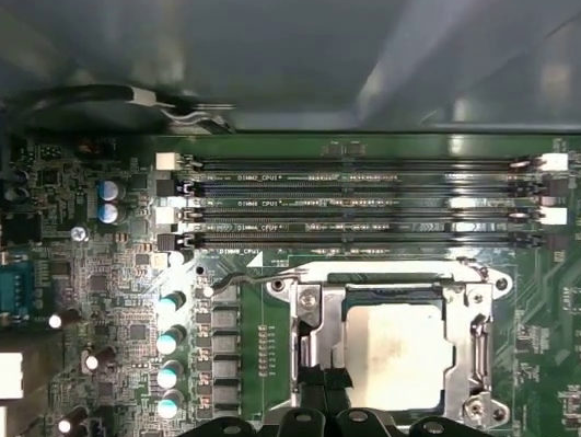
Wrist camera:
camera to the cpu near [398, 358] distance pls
Roughly 17.5 cm
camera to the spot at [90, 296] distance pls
Roughly 18.3 cm
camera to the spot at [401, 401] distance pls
Roughly 17.6 cm
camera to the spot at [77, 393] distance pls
Roughly 18.4 cm
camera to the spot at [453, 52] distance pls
Roughly 9.6 cm
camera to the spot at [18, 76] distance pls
Roughly 11.3 cm
